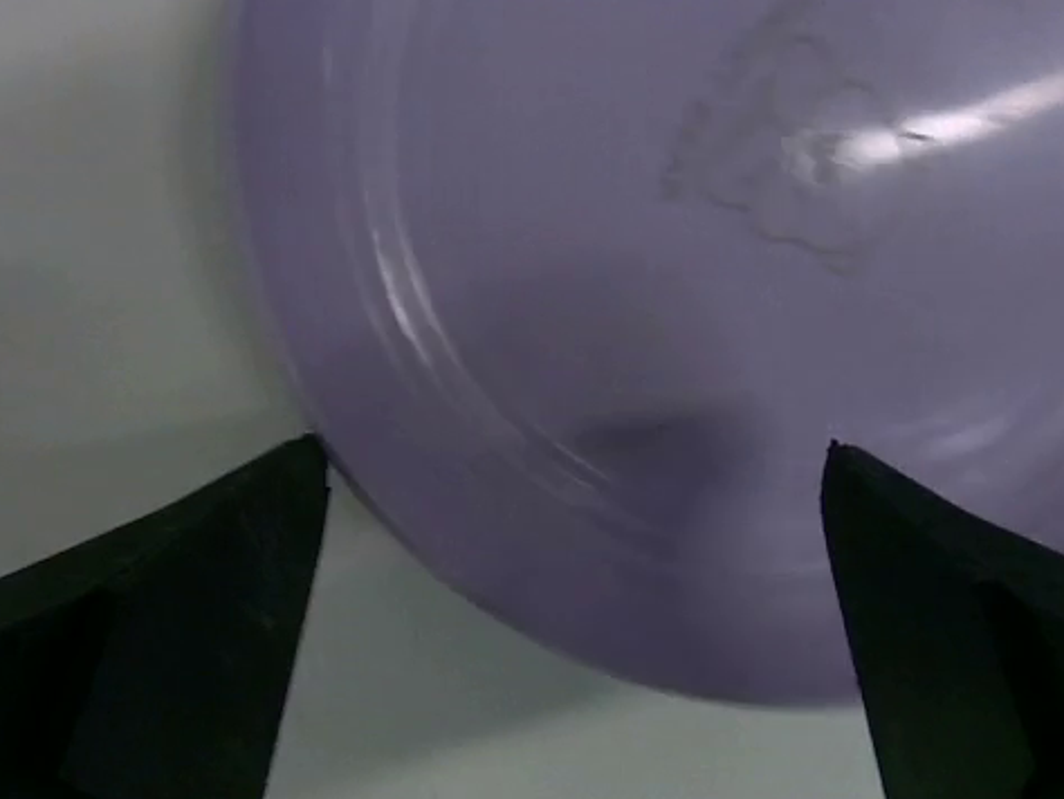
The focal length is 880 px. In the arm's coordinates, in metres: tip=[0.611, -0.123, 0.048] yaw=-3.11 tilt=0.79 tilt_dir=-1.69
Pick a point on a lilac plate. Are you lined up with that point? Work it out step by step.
Lilac plate: pixel (688, 149)
Where the gripper would land if it went straight down: (568, 441)
Gap right in the picture ≈ 0.023 m
Gap up in the picture ≈ 0.055 m
Picture right, in the arm's axes = (cos(yaw), sin(yaw)) = (cos(-3.11), sin(-3.11)) = (-1.000, -0.032)
Picture up, in the arm's axes = (-sin(yaw), cos(yaw)) = (0.032, -1.000)
Move = gap right · picture right + gap up · picture up = 0.023 · (-1.000, -0.032) + 0.055 · (0.032, -1.000) = (-0.021, -0.056) m
Goal = tip + move = (0.611, -0.123) + (-0.021, -0.056) = (0.590, -0.179) m
Distance to move = √((-0.021)² + (-0.056)²) = 0.060 m
Lined up (within 0.02 m)? 0.060 ≥ 0.02, so no
